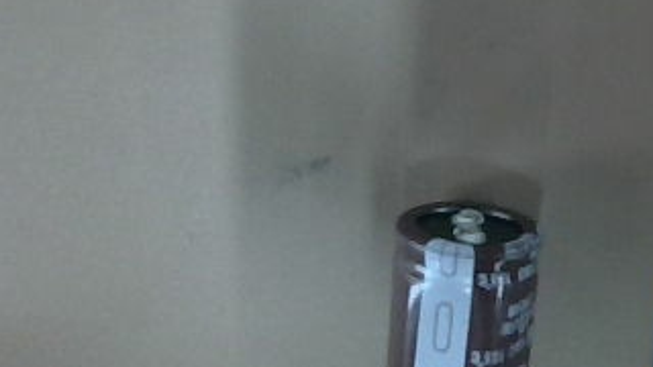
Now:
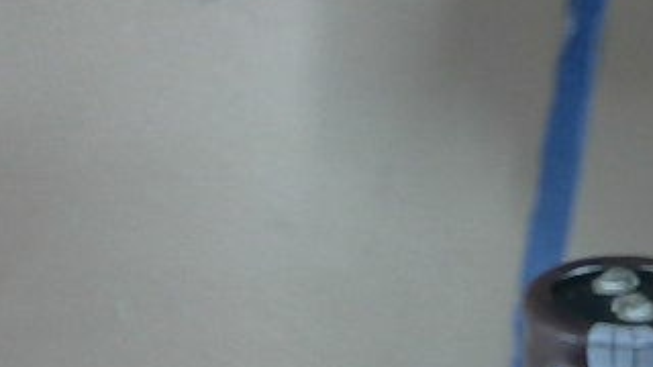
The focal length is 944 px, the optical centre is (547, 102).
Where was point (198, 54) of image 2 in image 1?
[276, 239]
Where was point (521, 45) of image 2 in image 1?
[628, 216]
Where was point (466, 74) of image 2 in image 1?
[568, 250]
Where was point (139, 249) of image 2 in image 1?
out of view
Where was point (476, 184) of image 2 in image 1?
out of view
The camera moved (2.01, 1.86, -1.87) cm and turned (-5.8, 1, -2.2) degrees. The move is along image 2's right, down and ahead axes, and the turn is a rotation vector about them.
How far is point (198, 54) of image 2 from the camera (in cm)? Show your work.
In image 1: (276, 239)
Lens distortion: small
Without the rotation = (276, 239) rotated by (5.8, -1, 2.2) degrees = (257, 132)
Disparity in y = 132 - 54 = 78 px
Pixels from centre = 132 - 102 = 30 px
Depth = (focal length × move down - pixels from centre × move ahead) / disparity = (944 × 1.86 - 30 × (-1.87)) / 78 = (1755.84 - (-56.1)) / 78 = 1811.94 / 78 = 23.2 cm
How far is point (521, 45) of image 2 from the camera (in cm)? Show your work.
In image 1: (628, 216)
Lens distortion: small
Without the rotation = (628, 216) rotated by (5.8, -1, 2.2) degrees = (608, 123)
Disparity in x = 608 - 521 = 87 px
Pixels from centre = 608 - 547 = 61 px
Depth = (focal length × move right - pixels from centre × move ahead) / disparity = (944 × 2.01 - 61 × (-1.87)) / 87 = (1897.44 - (-114.07)) / 87 = 2011.51 / 87 = 23.1 cm
